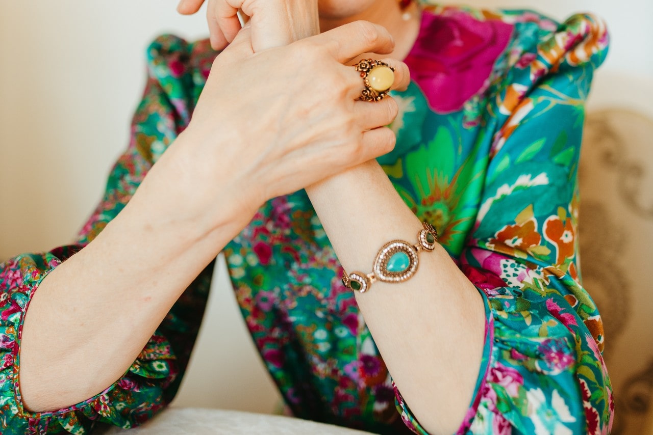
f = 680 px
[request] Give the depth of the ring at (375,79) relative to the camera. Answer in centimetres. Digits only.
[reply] 41.9
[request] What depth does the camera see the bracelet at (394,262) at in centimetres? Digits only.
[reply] 40.8
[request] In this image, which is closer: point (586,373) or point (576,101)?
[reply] point (586,373)
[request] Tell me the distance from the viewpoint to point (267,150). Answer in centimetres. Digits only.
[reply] 40.1
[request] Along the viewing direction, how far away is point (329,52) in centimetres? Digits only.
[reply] 41.2
